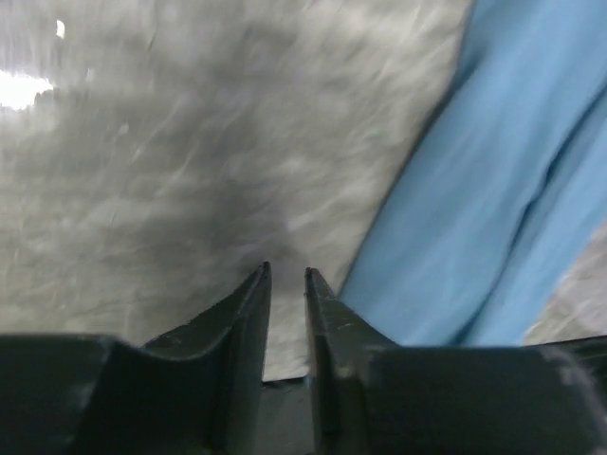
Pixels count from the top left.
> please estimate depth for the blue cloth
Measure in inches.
6.9
